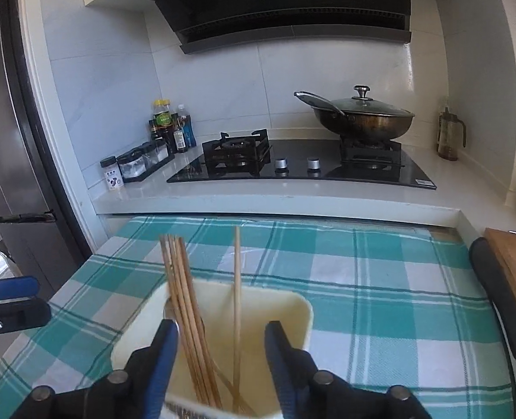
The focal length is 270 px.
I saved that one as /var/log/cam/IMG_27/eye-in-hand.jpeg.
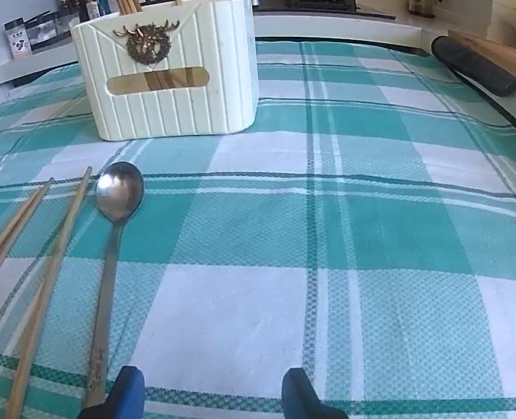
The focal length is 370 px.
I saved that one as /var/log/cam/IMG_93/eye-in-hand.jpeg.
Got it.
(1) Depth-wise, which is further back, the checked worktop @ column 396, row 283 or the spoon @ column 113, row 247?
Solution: The spoon
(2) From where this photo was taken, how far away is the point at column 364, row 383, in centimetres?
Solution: 13.8 centimeters
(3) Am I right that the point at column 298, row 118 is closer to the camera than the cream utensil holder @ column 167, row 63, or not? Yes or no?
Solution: No
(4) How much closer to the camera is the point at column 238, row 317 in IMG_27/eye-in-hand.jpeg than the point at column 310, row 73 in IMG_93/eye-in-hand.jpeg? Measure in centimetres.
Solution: 25.5 centimeters
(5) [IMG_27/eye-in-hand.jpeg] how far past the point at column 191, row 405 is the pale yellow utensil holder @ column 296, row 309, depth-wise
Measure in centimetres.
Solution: 8.4 centimeters
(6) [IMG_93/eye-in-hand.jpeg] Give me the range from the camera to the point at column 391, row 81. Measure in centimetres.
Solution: 48.7 centimeters
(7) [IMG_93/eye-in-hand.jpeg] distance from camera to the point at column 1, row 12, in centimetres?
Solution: 72.5 centimeters
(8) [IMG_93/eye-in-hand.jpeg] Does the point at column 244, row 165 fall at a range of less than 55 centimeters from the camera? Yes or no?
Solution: Yes
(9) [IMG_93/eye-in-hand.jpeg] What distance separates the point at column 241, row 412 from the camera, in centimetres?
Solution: 12.9 centimeters
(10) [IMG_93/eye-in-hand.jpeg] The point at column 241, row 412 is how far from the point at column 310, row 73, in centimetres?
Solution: 47.6 centimeters
